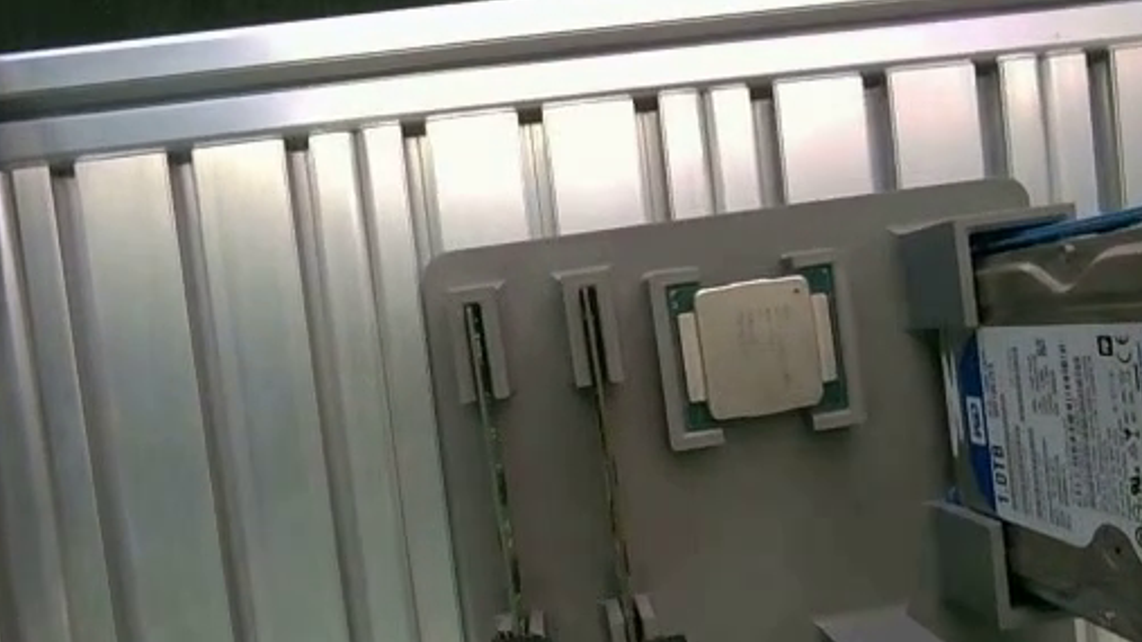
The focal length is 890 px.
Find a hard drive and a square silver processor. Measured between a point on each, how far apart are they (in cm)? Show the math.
Hard drive: pixel (1113, 386), depth ≈ 20.9 cm
Square silver processor: pixel (753, 323), depth ≈ 28.6 cm
Difference across the image ≈ 7.3 cm
Depth difference = 28.6 - 20.9 = 7.7 cm
Total distance = sqrt(difference across the image^2 + depth difference^2) = sqrt(7.3^2 + 7.7^2) = 10.6 cm
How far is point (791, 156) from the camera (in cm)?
30.5
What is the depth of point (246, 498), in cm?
30.6
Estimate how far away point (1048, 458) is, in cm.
24.1
